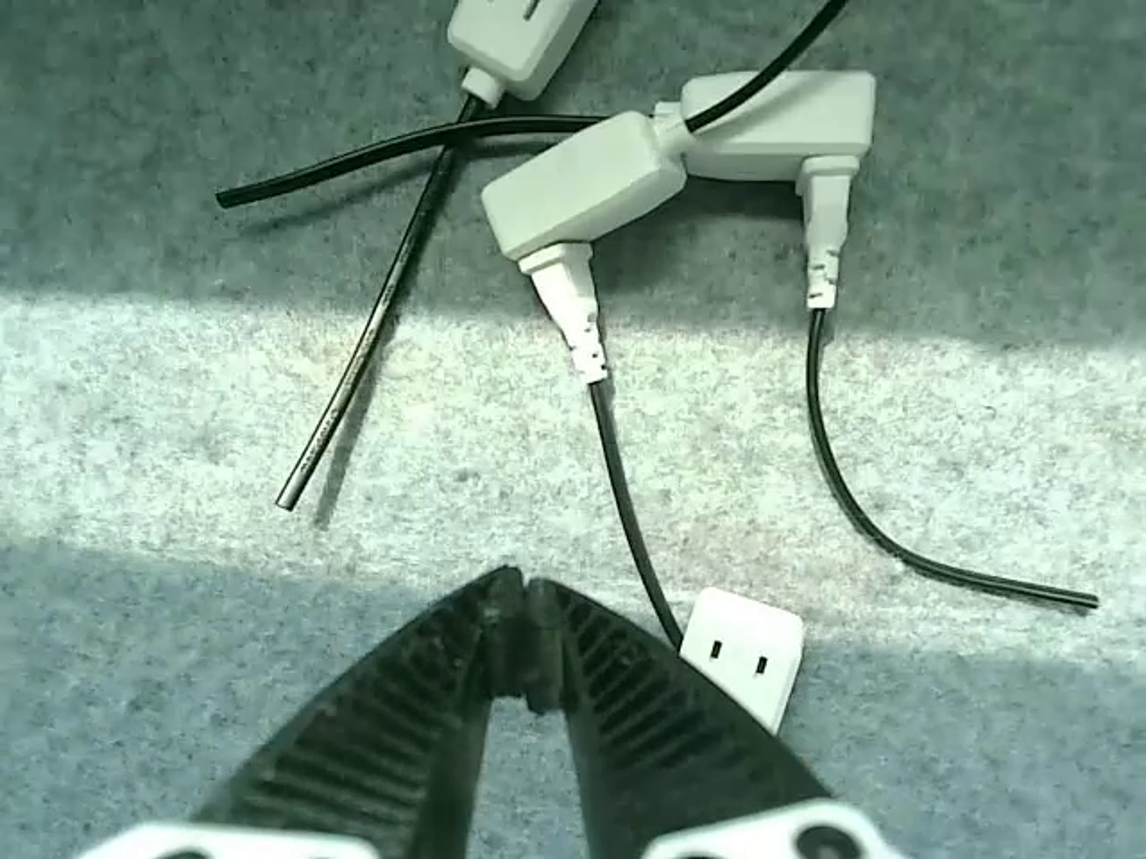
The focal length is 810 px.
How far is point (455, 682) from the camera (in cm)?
9.9
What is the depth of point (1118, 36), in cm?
22.4
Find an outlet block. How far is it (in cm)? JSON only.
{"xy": [744, 654], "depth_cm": 22.8}
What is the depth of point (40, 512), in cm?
25.8
